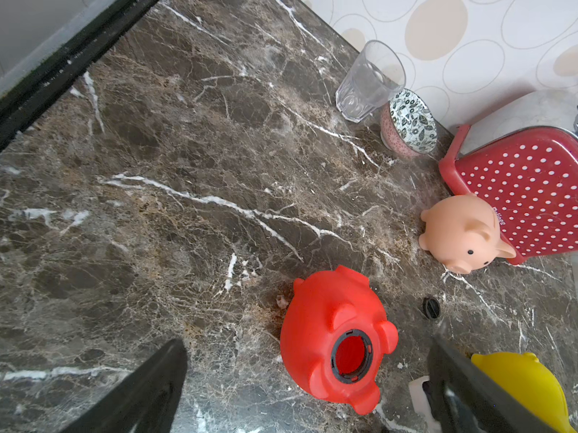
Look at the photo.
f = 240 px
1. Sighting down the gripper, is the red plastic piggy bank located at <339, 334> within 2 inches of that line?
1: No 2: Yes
1
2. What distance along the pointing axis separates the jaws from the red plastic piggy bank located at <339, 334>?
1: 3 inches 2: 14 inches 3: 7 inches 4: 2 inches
1
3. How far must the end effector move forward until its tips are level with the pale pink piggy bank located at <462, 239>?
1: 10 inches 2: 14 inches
1
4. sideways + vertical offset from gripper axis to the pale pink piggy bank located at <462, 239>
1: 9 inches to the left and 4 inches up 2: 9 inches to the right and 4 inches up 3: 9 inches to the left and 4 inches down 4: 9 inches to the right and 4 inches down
4
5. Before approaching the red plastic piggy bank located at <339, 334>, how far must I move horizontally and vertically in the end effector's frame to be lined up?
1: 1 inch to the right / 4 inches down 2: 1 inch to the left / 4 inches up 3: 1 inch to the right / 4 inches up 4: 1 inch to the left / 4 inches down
1
